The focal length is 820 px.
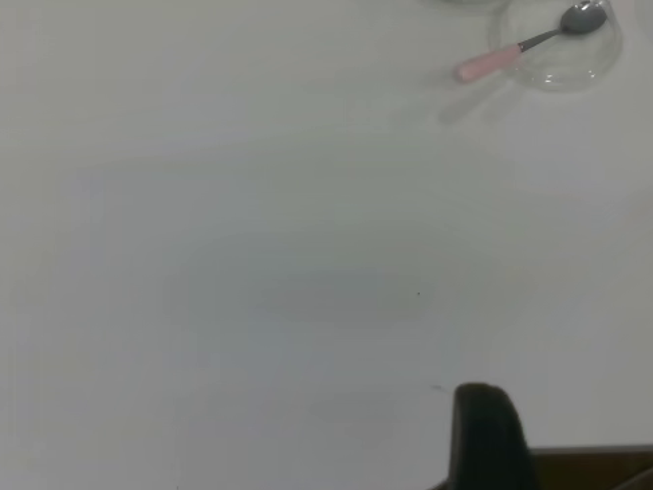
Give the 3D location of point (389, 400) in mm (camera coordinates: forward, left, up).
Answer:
(468, -36, -89)

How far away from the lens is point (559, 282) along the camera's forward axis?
496 mm

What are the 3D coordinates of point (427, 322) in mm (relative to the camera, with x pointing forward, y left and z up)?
(487, -60, -46)

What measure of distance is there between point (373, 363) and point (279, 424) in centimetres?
6.4

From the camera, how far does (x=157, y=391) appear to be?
0.474m

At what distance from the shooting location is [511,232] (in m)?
0.511

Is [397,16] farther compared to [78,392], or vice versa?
[397,16]

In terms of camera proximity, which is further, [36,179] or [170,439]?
[36,179]

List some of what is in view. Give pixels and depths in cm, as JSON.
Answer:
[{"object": "plain white tabletop", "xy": [242, 300], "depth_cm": 49.7}]

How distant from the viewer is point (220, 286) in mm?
500

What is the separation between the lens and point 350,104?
21.88 inches

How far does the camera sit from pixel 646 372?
0.471 m

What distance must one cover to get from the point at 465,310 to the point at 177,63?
26.2 cm

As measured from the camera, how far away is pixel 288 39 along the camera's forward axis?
0.580 metres

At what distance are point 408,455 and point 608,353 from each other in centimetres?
13.2

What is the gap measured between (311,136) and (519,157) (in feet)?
0.449

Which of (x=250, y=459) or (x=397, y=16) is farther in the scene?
(x=397, y=16)

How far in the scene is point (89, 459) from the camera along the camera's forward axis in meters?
0.459
